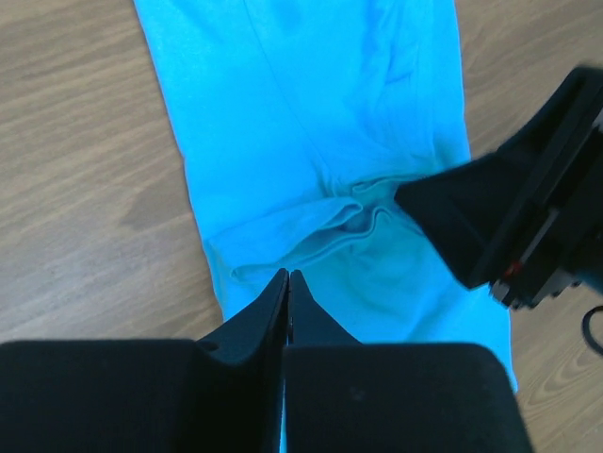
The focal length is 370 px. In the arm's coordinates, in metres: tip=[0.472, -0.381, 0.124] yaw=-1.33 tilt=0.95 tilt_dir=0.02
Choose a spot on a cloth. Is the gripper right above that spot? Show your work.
Cloth: pixel (308, 106)
Going straight down, the gripper lands at: (255, 266)
Error right in the picture: about 0.036 m
Error up in the picture: about 0.105 m
Picture right, in the arm's axes = (cos(yaw), sin(yaw)) = (cos(-1.33), sin(-1.33)) = (0.238, -0.971)
Picture up, in the arm's axes = (-sin(yaw), cos(yaw)) = (0.971, 0.238)
Move = error right * picture right + error up * picture up = 0.036 * (0.238, -0.971) + 0.105 * (0.971, 0.238) = (0.111, -0.010) m
New position = tip + move = (0.472, -0.381) + (0.111, -0.010) = (0.583, -0.391) m
Distance to move = sqrt(0.111^2 + (-0.010)^2) = 0.111 m
Lined up (within 0.02 m)? 0.111 >= 0.02, so no
